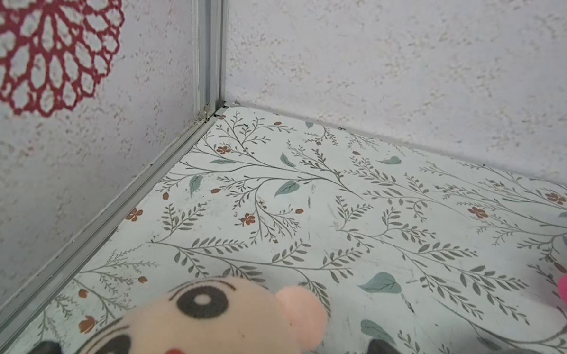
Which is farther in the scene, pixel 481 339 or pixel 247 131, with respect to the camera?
pixel 247 131

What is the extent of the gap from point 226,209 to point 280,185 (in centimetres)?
6.5

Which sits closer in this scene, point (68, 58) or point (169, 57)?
point (68, 58)

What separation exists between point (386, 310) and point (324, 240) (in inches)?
2.65

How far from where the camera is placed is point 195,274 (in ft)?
0.790

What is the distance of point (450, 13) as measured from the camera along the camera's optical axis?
373 millimetres

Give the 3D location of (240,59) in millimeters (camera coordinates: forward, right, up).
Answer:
(462, -68, 162)

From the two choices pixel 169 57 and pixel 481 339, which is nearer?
pixel 481 339

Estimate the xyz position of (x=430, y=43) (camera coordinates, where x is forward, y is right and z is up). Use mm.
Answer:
(393, 158, 140)

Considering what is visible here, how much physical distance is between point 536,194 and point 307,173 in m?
0.223

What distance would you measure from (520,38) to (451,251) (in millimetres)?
225

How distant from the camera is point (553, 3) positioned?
1.152 ft

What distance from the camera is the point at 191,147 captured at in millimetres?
373

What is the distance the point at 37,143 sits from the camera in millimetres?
231

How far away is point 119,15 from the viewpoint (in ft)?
0.929

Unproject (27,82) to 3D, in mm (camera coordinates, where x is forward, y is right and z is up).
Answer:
(211, -196, 68)

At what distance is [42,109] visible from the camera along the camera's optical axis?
8.95 inches

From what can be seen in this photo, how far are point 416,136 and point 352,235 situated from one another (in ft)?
0.709

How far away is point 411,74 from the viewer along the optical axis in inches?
16.33

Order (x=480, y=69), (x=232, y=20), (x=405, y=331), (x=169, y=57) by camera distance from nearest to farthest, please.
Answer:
(x=405, y=331)
(x=169, y=57)
(x=480, y=69)
(x=232, y=20)

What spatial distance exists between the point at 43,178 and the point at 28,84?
0.248 feet

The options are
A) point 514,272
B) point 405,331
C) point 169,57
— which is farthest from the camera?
point 169,57

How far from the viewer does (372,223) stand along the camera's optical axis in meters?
0.307
